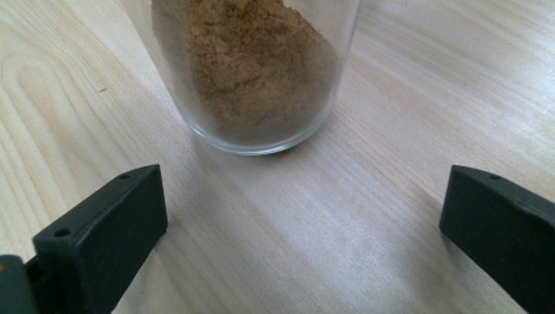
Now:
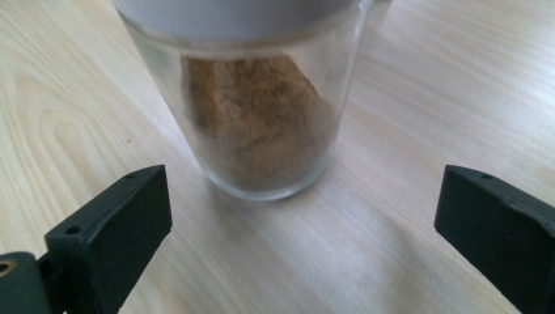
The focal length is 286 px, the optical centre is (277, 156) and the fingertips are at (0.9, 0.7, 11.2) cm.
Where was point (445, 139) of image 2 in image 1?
[459, 98]
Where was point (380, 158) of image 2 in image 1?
[385, 117]
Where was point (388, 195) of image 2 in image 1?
[393, 156]
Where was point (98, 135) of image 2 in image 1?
[68, 82]
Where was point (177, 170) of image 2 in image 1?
[156, 123]
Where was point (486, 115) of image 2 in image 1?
[506, 75]
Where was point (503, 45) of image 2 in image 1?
out of view
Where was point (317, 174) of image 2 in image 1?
[314, 130]
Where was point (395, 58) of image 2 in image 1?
[407, 10]
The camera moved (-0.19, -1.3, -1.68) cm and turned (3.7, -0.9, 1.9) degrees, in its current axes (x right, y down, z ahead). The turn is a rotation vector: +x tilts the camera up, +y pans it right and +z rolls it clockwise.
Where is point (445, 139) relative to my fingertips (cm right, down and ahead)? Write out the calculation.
In image 1: (459, 98)
Lens distortion: small
Corrected for the turn = (459, 98) rotated by (-3.7, 0.9, -1.9) degrees = (461, 110)
Parallax in y = 110 - 139 = -29 px
Pixels from centre = 110 - 156 = -46 px
Depth = (focal length * move down - pixels from centre * move ahead) / parallax = (286 * (-1.3) - (-46) * (-1.68)) / (-29) = (-371.8 - 77.28) / (-29) = -449.08 / (-29) = 15.5 cm
Right of the camera = (x - centre x) * depth / focal length = (445 - 277) * 15.5 / 286 = 9.1 cm
Down from the camera = (y - centre y) * depth / focal length = (139 - 156) * 15.5 / 286 = -0.9 cm
Offset = (right, down, depth) - fingertips = (9.1, -0.9, 15.5) - (0.9, 0.7, 11.2) = (8.2, -1.6, 4.3) cm
Between the fingers? no
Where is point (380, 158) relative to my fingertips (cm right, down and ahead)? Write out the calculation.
In image 1: (385, 117)
Lens distortion: small
Corrected for the turn = (385, 117) rotated by (-3.7, 0.9, -1.9) degrees = (388, 132)
Parallax in y = 132 - 158 = -26 px
Pixels from centre = 132 - 156 = -24 px
Depth = (focal length * move down - pixels from centre * move ahead) / parallax = (286 * (-1.3) - (-24) * (-1.68)) / (-26) = (-371.8 - 40.32) / (-26) = -412.12 / (-26) = 15.9 cm
Right of the camera = (x - centre x) * depth / focal length = (380 - 277) * 15.9 / 286 = 5.7 cm
Down from the camera = (y - centre y) * depth / focal length = (158 - 156) * 15.9 / 286 = 0.1 cm
Offset = (right, down, depth) - fingertips = (5.7, 0.1, 15.9) - (0.9, 0.7, 11.2) = (4.8, -0.6, 4.7) cm
Between the fingers? no
